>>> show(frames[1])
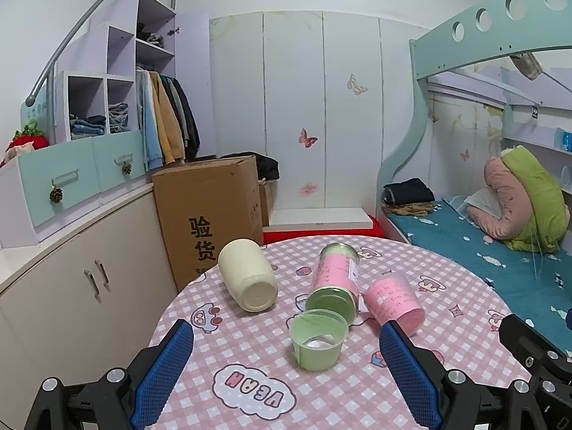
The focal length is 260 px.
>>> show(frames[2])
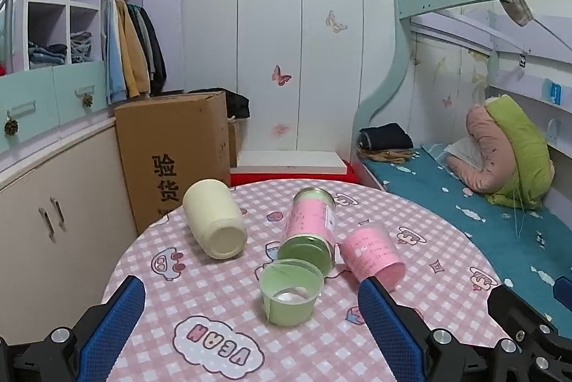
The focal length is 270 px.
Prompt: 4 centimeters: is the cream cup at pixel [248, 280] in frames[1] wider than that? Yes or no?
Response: Yes

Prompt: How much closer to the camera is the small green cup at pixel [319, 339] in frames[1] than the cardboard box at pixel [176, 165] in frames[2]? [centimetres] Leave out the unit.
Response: 82.2

